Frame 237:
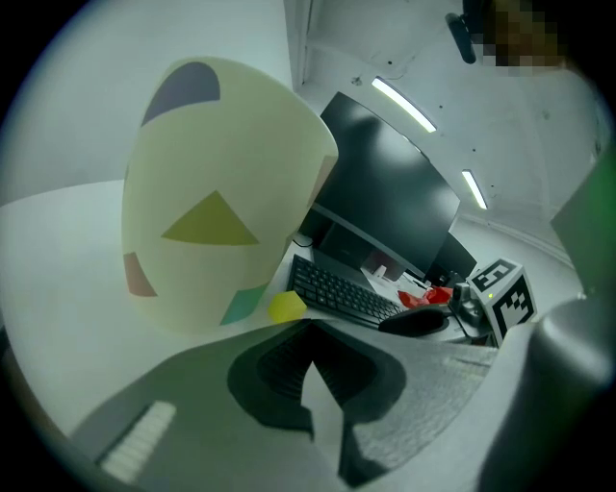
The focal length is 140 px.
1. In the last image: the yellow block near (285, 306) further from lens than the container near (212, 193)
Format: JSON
{"answer": true}
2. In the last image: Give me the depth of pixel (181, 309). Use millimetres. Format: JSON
{"answer_mm": 79}
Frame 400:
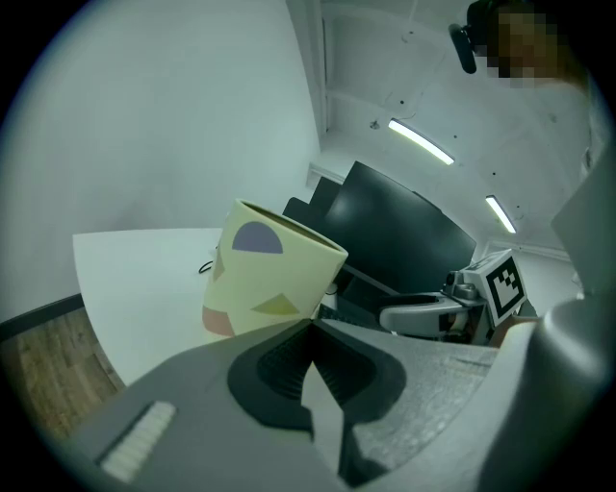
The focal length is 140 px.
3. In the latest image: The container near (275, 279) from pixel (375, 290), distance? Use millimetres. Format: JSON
{"answer_mm": 448}
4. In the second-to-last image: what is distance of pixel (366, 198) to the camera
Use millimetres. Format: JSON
{"answer_mm": 341}
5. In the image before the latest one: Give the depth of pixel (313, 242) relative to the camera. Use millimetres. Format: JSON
{"answer_mm": 505}
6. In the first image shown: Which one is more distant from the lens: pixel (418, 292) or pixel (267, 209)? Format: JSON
{"answer": "pixel (418, 292)"}
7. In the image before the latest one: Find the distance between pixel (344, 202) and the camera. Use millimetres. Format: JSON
{"answer_mm": 340}
